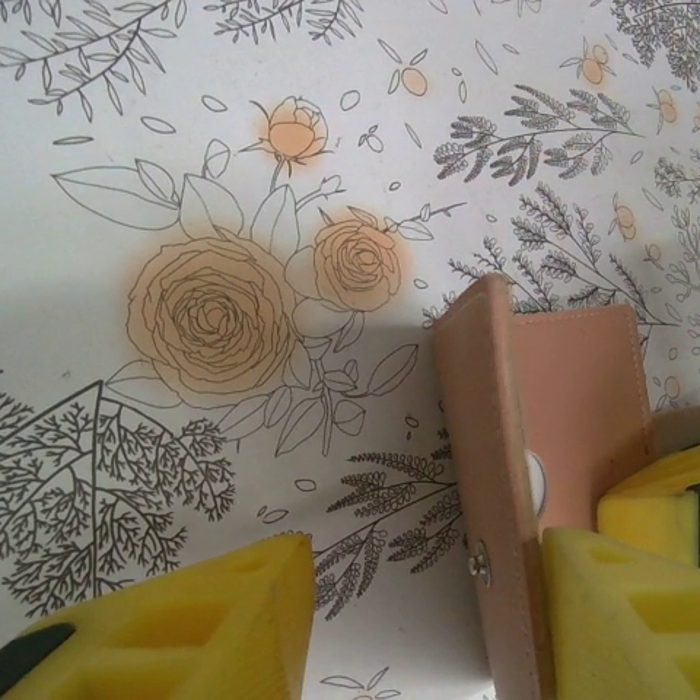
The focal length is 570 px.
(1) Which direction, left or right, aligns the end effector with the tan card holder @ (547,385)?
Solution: right
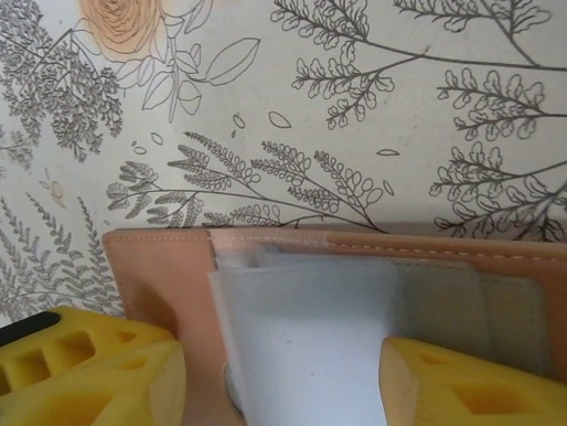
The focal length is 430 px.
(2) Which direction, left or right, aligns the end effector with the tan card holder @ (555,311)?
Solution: right
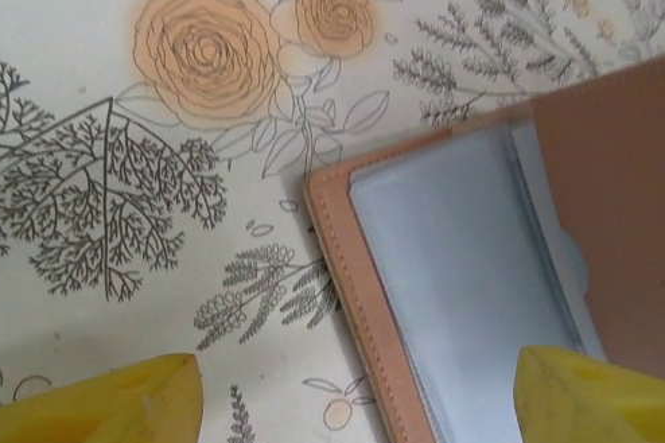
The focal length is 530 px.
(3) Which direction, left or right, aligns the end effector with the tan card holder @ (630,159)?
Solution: right
